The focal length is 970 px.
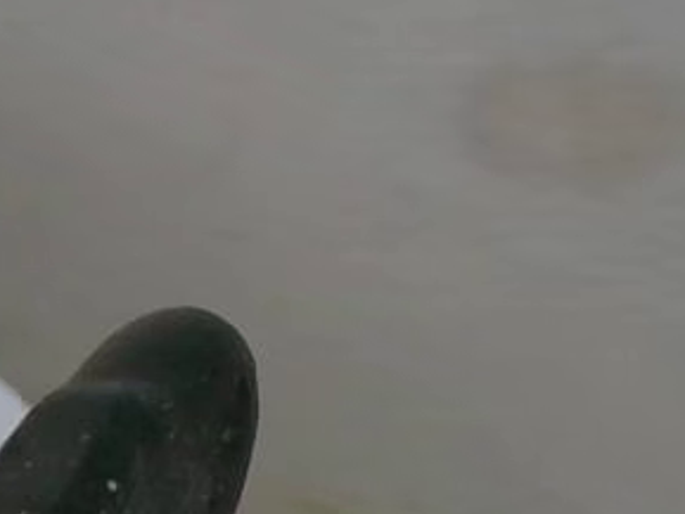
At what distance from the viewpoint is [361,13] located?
33.0 cm

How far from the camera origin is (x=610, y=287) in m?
0.30

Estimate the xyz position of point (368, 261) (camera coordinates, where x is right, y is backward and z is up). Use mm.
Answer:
(10, -350, -2)

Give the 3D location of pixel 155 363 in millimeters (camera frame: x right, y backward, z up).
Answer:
(-16, -88, -9)

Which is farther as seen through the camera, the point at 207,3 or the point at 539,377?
the point at 207,3

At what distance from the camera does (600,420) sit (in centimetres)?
31.2

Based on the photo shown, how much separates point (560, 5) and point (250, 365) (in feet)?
0.73

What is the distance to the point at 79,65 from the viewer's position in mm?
408

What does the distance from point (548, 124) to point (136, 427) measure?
24.6 centimetres

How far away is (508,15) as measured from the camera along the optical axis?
0.989 feet

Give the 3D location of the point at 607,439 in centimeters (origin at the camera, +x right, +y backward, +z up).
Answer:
(8.8, -31.3, -6.1)

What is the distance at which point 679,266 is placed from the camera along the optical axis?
0.29 metres

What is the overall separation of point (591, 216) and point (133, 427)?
0.804ft

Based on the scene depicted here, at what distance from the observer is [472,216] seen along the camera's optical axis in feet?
1.06

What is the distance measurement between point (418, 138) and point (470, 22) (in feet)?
0.14

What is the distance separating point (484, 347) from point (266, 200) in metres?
0.10

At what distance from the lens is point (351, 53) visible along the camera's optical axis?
13.22 inches

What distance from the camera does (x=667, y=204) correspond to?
0.28 m

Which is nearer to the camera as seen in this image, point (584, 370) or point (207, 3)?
point (584, 370)

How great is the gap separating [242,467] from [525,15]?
0.23 m
